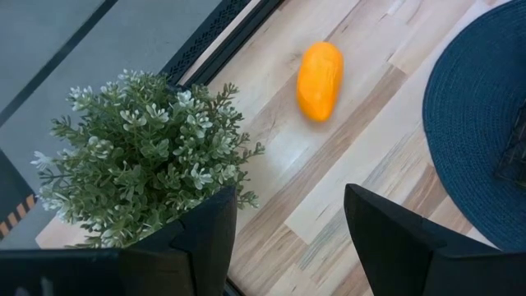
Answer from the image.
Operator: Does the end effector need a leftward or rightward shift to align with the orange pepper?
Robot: right
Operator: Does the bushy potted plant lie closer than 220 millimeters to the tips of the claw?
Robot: yep
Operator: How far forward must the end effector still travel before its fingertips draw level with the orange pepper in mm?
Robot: approximately 260 millimeters
